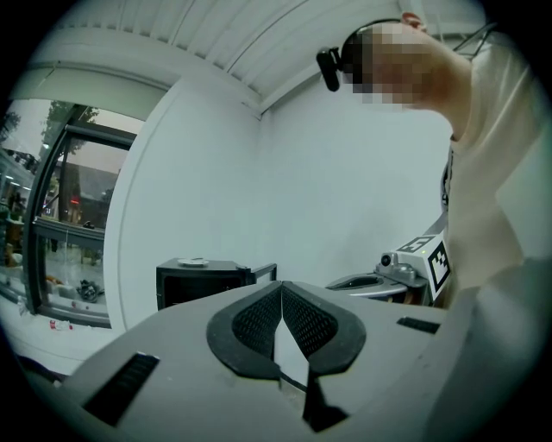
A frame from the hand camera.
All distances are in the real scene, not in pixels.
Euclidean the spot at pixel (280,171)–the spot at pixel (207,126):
748 mm
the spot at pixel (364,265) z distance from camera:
541 mm
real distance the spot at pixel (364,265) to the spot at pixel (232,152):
1264 mm
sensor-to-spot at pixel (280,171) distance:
1022 mm
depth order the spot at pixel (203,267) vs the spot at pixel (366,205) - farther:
the spot at pixel (366,205)
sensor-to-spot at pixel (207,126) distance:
884 mm
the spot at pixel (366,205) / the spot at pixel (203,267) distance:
842 mm
